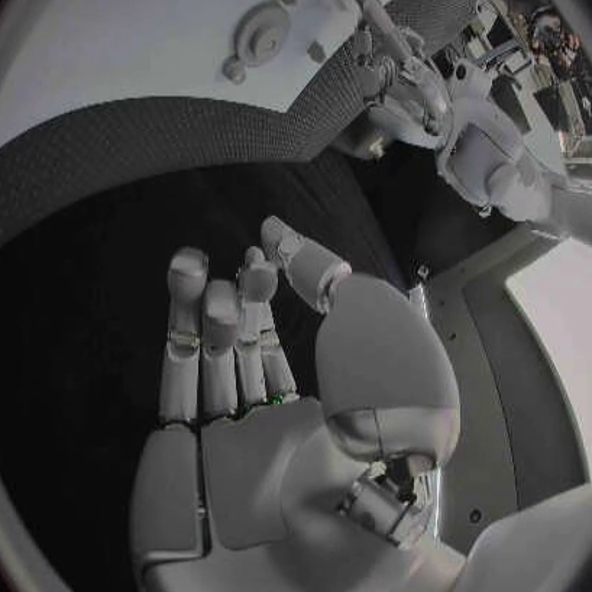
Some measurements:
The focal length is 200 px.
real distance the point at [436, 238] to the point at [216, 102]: 3.214 m.
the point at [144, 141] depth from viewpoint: 0.143 m.
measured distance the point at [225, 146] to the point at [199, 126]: 0.081 m.
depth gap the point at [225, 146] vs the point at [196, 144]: 0.054 m.
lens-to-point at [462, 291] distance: 2.024 m.
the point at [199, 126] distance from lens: 0.191 m.
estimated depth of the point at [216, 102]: 0.175 m.
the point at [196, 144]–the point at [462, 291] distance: 2.972 m.
